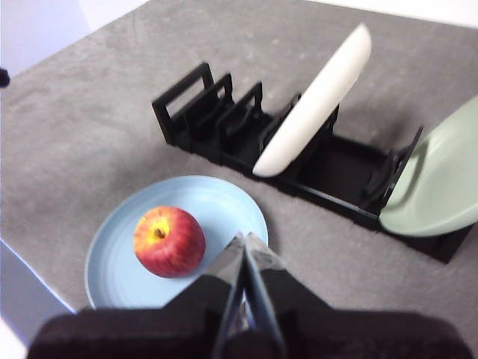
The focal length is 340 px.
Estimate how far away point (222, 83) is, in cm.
49.4
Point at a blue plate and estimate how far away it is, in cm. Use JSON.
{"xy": [118, 282], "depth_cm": 37.1}
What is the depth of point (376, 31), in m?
0.675
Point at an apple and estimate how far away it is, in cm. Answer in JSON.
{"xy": [168, 239], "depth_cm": 32.5}
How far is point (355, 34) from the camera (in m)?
0.307
